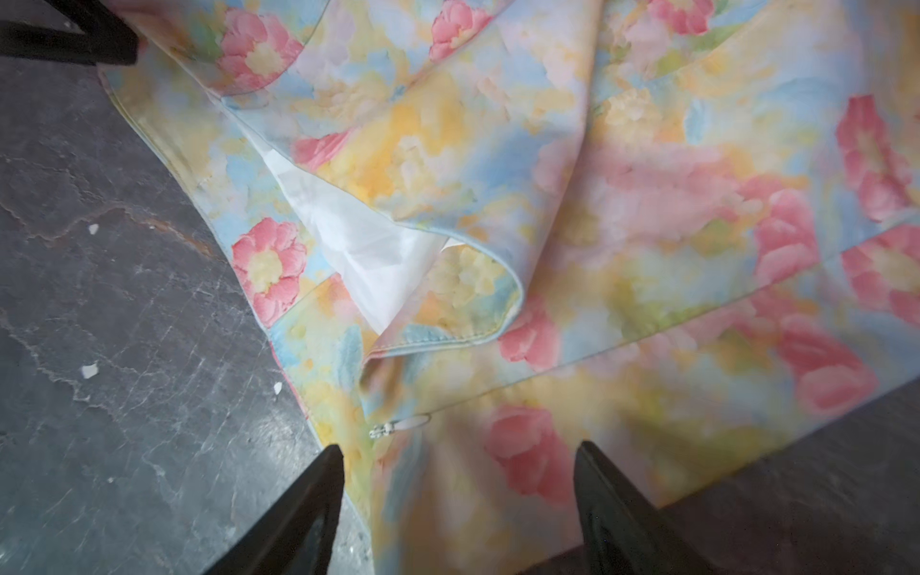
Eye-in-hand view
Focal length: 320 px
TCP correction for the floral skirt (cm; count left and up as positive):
-5.4, 2.2
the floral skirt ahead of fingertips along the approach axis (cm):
6.5
